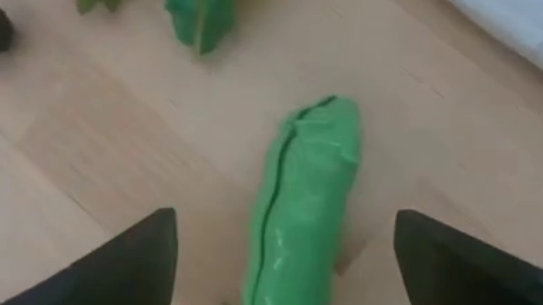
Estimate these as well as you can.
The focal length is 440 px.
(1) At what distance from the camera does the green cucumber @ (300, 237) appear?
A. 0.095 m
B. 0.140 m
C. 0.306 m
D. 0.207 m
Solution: B
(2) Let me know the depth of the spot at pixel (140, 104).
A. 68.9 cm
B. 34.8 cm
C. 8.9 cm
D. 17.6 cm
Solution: D
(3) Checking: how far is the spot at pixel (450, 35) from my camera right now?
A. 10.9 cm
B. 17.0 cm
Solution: B
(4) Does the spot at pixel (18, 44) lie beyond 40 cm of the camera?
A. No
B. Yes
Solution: A
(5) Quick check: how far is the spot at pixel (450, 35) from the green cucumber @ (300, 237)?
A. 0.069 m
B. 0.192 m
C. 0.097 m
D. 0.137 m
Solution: C
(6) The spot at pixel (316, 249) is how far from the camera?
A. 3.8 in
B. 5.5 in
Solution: B
